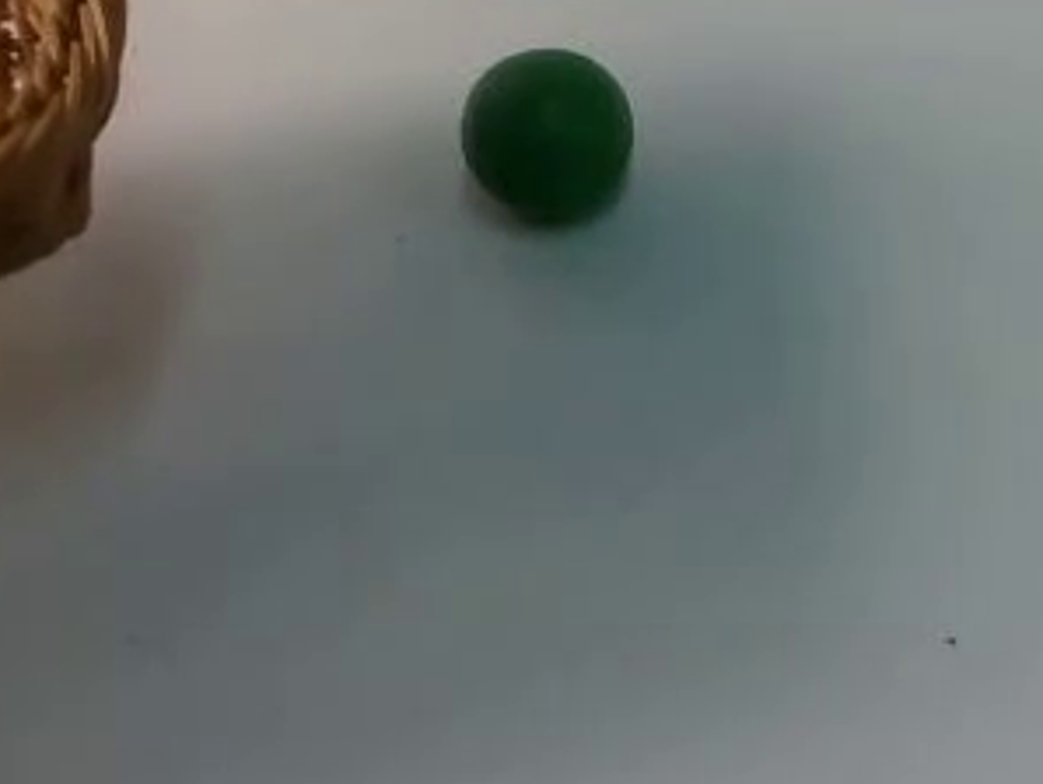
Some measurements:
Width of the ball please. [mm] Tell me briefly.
Approximately 43 millimeters.
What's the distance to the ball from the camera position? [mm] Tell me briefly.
Maybe 532 millimeters.
